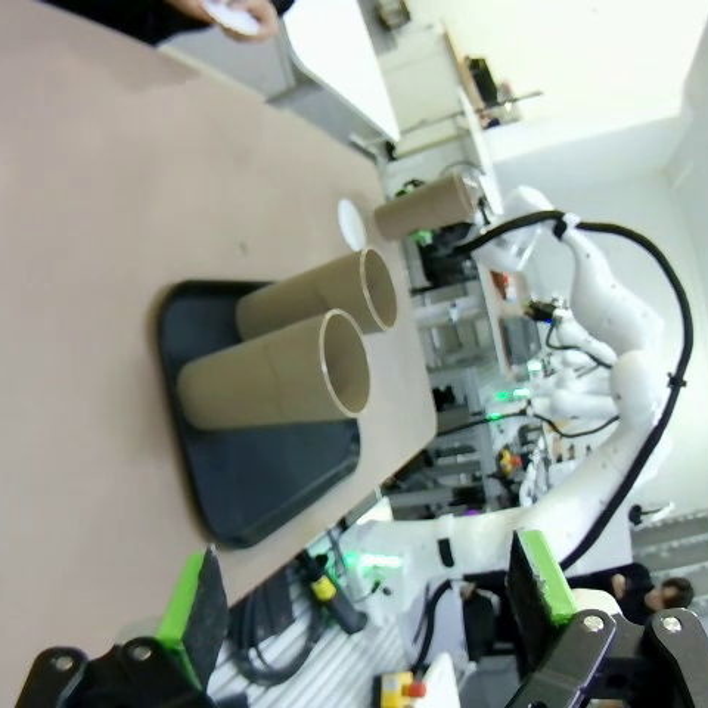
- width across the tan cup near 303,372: 2.8 inches
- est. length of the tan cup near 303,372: 6.6 inches
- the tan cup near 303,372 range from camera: 15.4 inches
